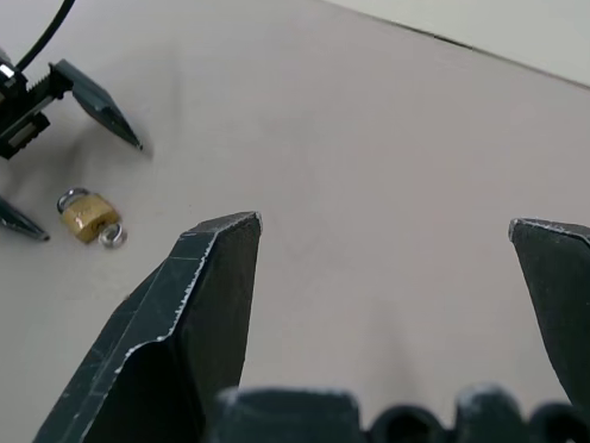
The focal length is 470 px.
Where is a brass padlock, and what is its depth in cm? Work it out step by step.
Pixel: (87, 213)
Endpoints: (68, 226), (102, 198)
Apparent size = sqrt((102 - 68)**2 + (226 - 198)**2) = 44 px
Actual size ~ 2.2 cm
Depth = focal length * actual size / apparent size = 470 * 2.2 / 44 = 23.5 cm
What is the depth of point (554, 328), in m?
0.09
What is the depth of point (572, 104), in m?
0.26
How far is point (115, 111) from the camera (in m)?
0.29
